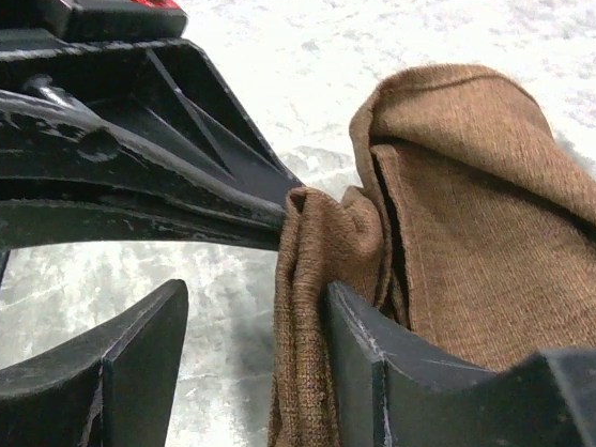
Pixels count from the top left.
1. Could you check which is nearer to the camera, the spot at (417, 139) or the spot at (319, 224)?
Going with the spot at (319, 224).
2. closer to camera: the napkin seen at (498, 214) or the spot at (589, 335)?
The spot at (589, 335) is in front.
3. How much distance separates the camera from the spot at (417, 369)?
Somewhere near 74 mm.
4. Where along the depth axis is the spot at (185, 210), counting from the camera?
131 mm.
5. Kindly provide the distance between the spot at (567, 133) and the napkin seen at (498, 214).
They're about 69 mm apart.
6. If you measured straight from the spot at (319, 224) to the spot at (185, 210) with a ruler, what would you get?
38 mm or so.
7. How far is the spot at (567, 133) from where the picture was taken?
199 mm from the camera.
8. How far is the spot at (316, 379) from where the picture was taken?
I'd say 125 mm.
